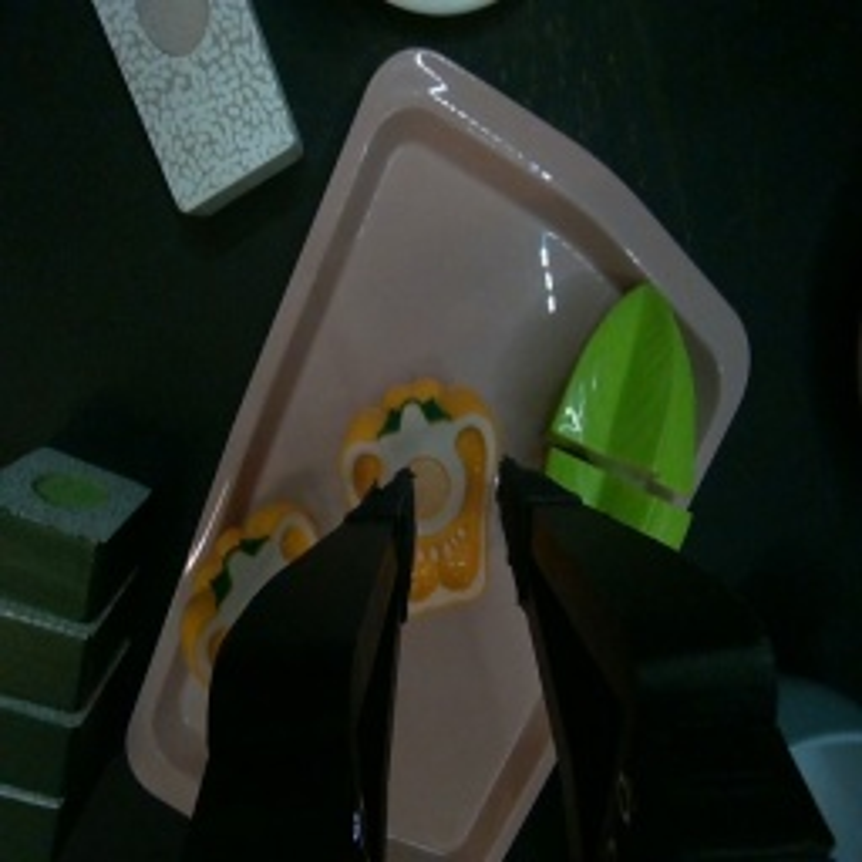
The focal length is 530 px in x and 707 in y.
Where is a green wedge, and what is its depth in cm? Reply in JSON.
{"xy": [631, 419], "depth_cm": 16.2}
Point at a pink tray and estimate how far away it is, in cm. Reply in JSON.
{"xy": [469, 271], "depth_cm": 18.3}
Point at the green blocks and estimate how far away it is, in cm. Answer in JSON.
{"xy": [69, 574], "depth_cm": 15.1}
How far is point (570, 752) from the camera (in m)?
0.102
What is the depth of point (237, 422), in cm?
17.6
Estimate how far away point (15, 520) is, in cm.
14.8
